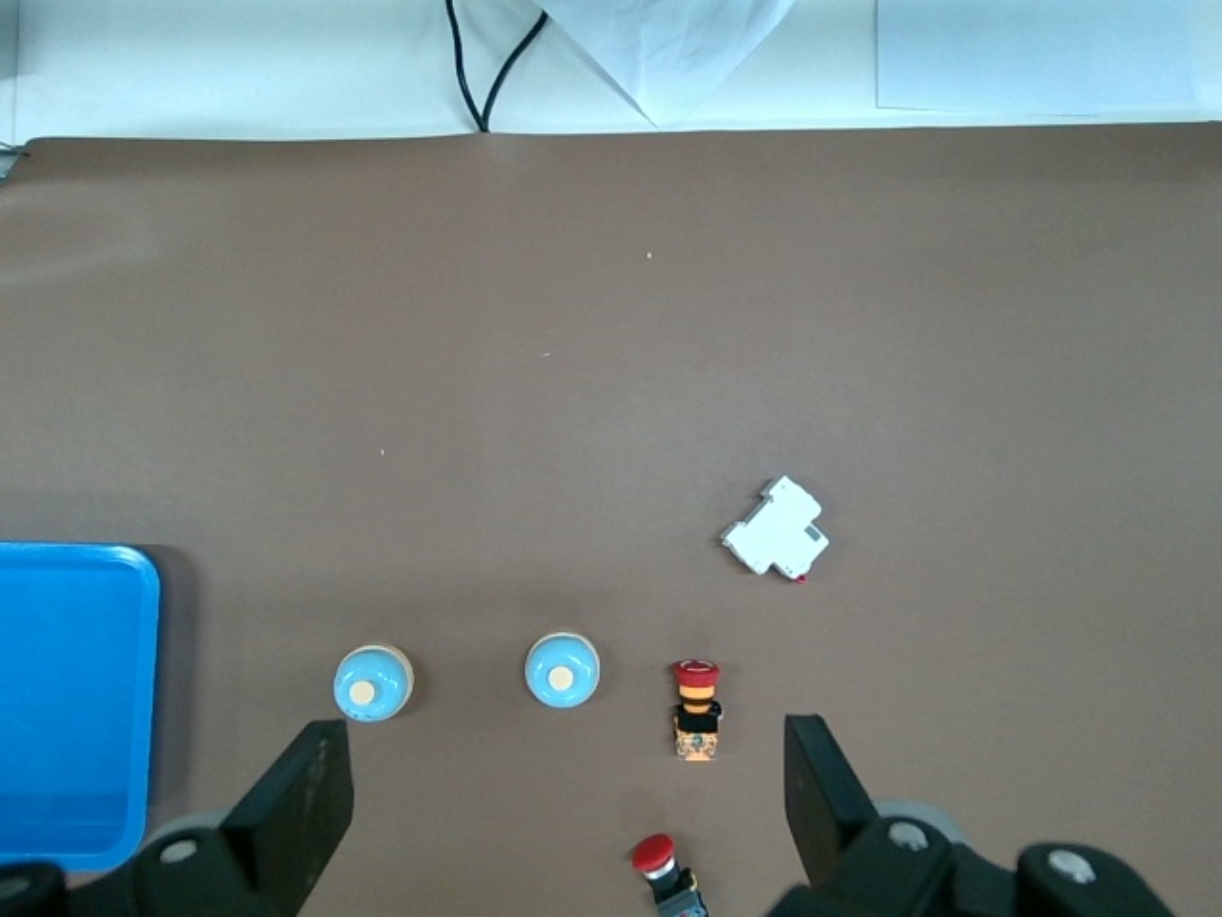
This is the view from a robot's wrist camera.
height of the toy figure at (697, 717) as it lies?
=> 2.7 cm
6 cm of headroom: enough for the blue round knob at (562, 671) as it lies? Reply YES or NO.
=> YES
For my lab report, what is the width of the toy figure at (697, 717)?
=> 3.8 cm
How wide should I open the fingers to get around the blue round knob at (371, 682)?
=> 6.2 cm
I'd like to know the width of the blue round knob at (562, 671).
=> 6.0 cm
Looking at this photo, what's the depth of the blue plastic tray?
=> 63.2 cm
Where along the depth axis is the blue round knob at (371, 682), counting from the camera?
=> 59.7 cm
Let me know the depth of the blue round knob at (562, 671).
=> 60.1 cm
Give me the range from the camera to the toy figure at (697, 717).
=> 61.4 cm
